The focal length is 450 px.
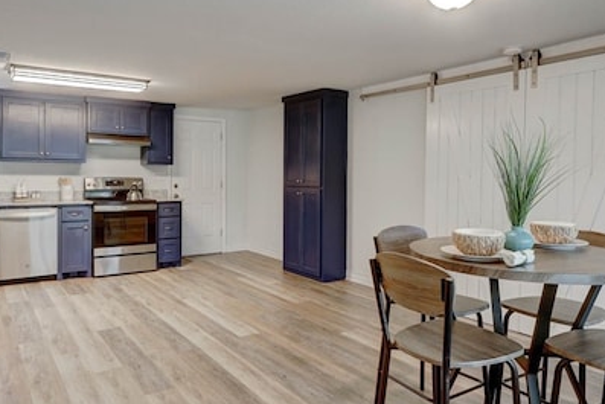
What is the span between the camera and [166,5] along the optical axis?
2569mm

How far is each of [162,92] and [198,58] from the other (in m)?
1.77

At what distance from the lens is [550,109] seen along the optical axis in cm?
355

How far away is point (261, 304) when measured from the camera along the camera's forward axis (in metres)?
4.45

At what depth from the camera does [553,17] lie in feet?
9.42

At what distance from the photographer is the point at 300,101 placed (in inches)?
218

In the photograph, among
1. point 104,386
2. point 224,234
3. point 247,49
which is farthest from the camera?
point 224,234

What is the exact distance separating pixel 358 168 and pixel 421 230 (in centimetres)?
264

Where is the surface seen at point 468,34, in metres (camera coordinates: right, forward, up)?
(1.15, 3.19, 1.18)

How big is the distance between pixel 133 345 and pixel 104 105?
3.52m

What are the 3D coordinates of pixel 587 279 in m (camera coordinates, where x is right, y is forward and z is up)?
(0.97, 1.63, -0.26)

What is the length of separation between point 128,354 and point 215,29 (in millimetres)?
2346

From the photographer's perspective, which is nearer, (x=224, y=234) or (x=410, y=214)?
(x=410, y=214)

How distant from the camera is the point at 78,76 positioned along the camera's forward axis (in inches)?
170

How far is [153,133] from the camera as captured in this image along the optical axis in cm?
611

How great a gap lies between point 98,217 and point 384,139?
11.5ft

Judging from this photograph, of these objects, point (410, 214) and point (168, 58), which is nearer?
point (168, 58)

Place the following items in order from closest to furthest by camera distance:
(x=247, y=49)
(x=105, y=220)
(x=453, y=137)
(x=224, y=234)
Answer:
1. (x=247, y=49)
2. (x=453, y=137)
3. (x=105, y=220)
4. (x=224, y=234)

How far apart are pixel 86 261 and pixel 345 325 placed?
128 inches

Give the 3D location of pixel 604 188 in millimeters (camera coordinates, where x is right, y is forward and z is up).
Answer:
(2096, 3298, 103)

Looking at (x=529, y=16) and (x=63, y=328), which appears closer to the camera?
(x=529, y=16)

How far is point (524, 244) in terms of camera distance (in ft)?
6.47

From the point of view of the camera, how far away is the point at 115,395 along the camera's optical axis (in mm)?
2593
